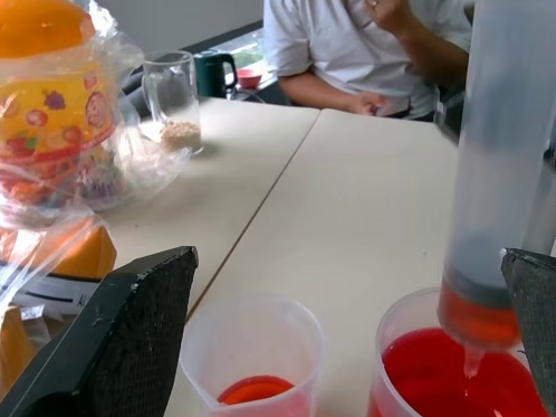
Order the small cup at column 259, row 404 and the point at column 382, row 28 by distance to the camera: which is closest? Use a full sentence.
Comparing the small cup at column 259, row 404 with the point at column 382, row 28, the nearer to the camera is the small cup at column 259, row 404.
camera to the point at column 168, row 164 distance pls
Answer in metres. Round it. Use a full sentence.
The point at column 168, row 164 sits 0.55 metres from the camera.
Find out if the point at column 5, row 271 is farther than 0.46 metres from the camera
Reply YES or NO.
NO.
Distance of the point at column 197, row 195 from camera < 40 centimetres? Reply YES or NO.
NO.
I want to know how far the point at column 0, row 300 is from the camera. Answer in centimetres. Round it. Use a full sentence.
The distance from the camera to the point at column 0, row 300 is 30 centimetres.
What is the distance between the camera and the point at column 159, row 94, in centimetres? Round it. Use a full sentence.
The estimated depth of the point at column 159, row 94 from the camera is 58 centimetres.
